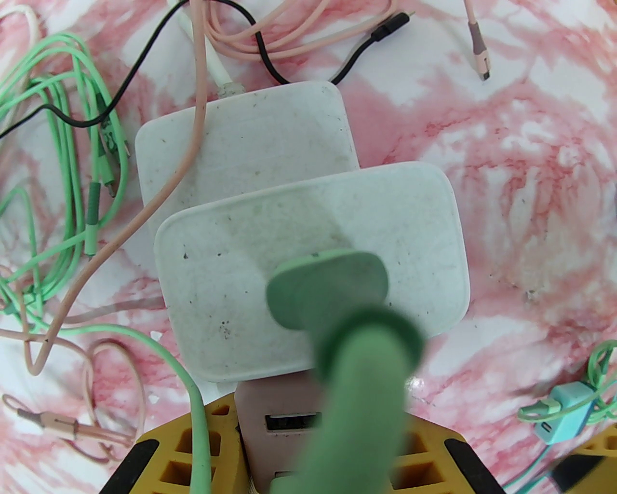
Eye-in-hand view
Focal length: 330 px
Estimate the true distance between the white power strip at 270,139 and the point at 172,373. Roughly 11.6 centimetres
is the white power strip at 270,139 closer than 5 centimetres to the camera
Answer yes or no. No
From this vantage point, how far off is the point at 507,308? Roughly 14.5 centimetres
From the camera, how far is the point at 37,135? Roughly 12.9 centimetres
